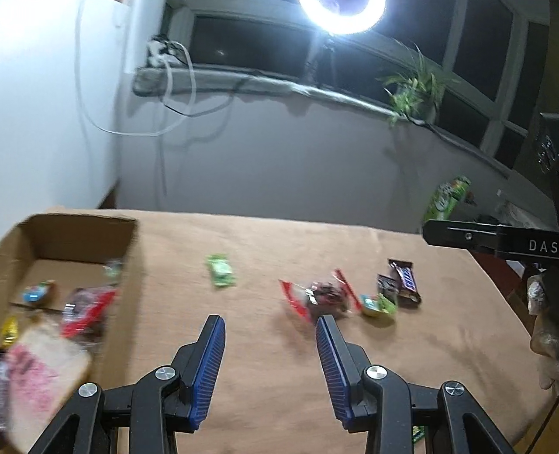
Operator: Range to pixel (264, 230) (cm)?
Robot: 38.2 centimetres
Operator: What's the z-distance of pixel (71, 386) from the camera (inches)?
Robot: 4.5 inches
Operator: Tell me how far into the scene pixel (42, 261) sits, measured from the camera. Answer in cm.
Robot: 22.7 centimetres
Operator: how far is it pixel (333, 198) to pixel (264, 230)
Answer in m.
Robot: 0.538 metres
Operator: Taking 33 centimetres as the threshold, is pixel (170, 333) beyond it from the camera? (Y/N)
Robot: N
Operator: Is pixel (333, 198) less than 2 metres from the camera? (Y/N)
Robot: Y
